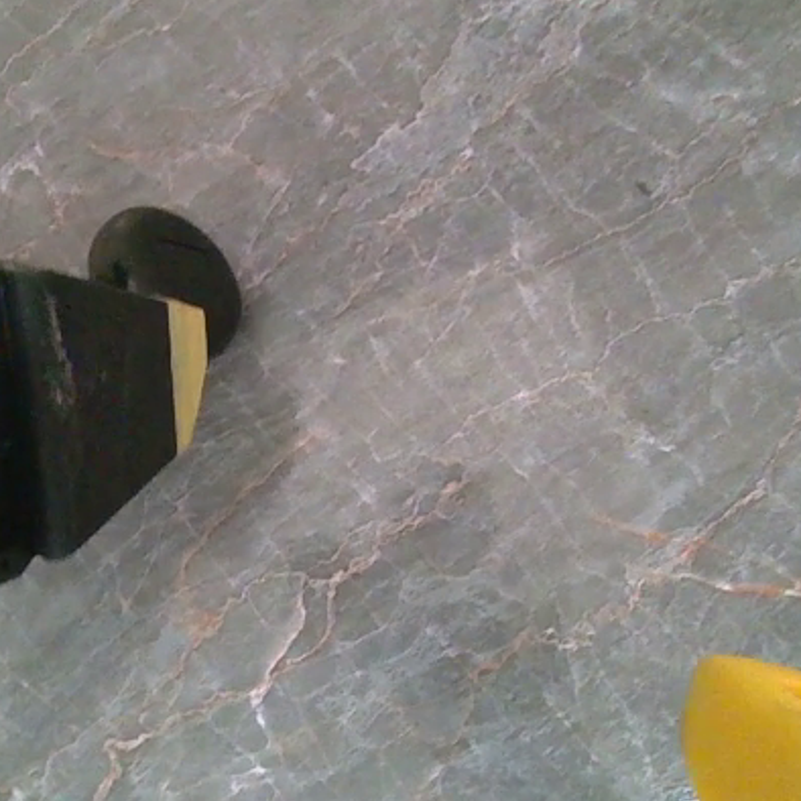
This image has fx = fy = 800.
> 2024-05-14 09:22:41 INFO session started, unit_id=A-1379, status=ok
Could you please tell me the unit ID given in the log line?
A-1379
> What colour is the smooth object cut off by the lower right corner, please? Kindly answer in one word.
Yellow
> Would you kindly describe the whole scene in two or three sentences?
The view is mostly filled by a grey surface with a marble-like pattern of white and rusty veins. At the left edge is a black part with a pale yellowish tip, with a dark, rounded object partly behind it. Part of a smooth, bright object also enters at the lower right corner.
> Which way and how far, horizontally and vertically, to line the fingers up with the black oval case at pixel column 165, row 265, in inches? Answer in a sentence.
1.6 inches to the left and 0.4 inches up should do it.
> How far in front of the tool tip does the black oval case at pixel column 165, row 265 sit along the tool axis, ignoring sideways offset, in inches? Tell me briefly.
Around 5.7 inches to go.
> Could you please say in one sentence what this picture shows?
It shows a grey, veined stone-like surface with a dark rounded object beside a black piece at the left and part of a yellow object at the lower right.
